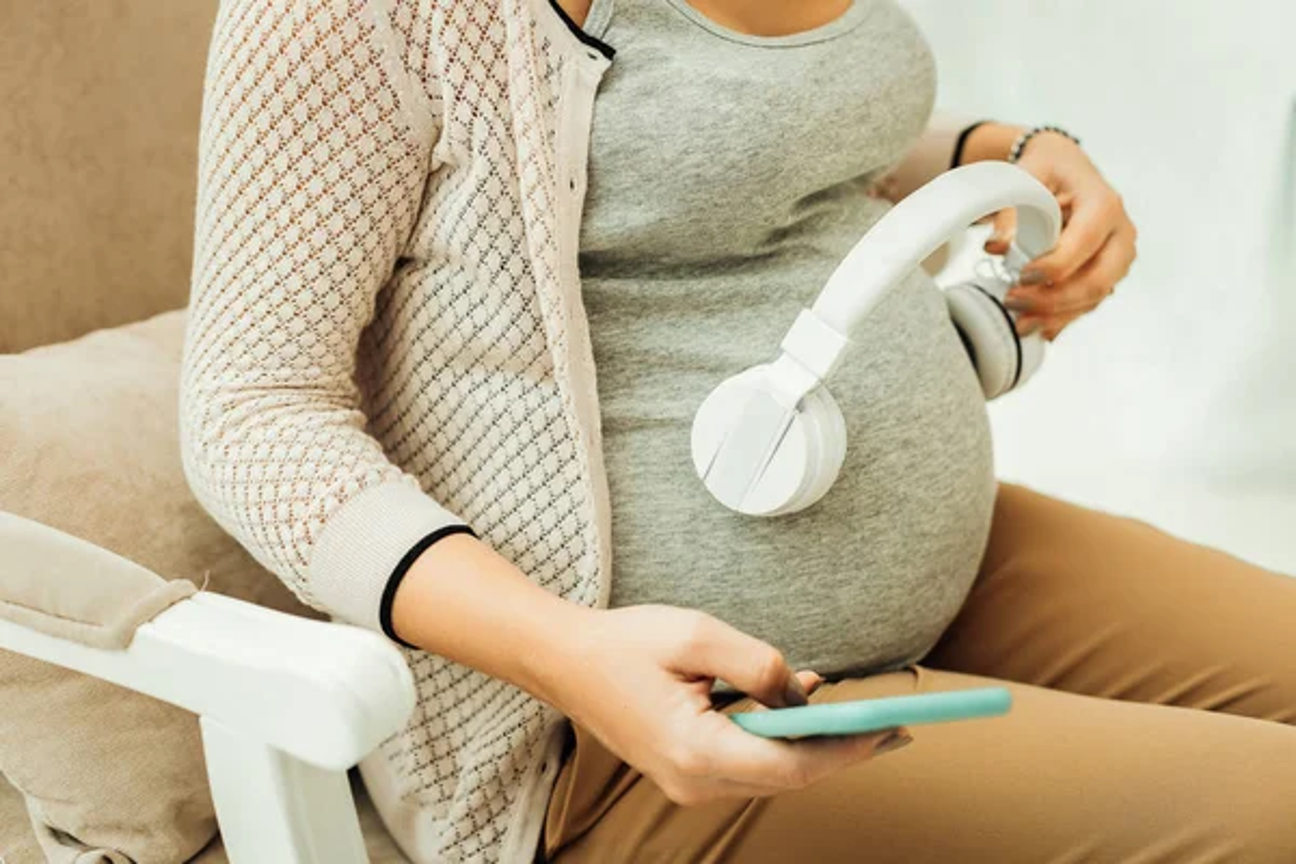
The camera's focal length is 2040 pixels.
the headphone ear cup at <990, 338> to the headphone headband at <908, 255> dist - 0.256 m
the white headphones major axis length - 0.207 m
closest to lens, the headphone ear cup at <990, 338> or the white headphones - The white headphones
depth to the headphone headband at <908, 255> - 0.918 m
